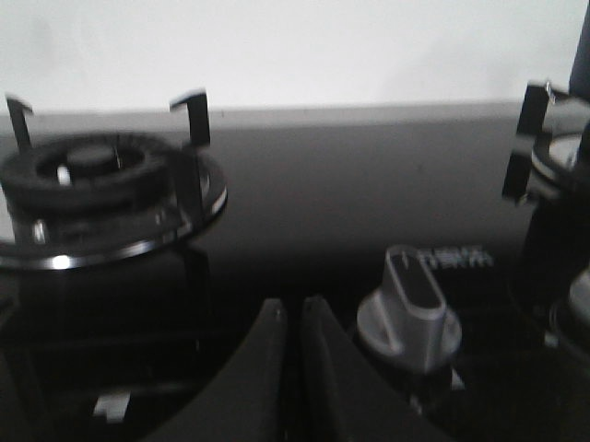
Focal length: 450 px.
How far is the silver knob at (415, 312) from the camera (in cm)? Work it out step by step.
Actual size ≈ 3.7 cm
Endpoints: (391, 362), (433, 277)
Size in the image = √((433 − 391)² + (362 − 277)²) = 95 px
Depth = focal length × actual size ÷ size in the image = 450 × 3.7 ÷ 95 = 17.5 cm
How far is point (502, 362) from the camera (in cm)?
19.1
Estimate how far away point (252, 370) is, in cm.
7.9
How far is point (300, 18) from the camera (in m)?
0.531
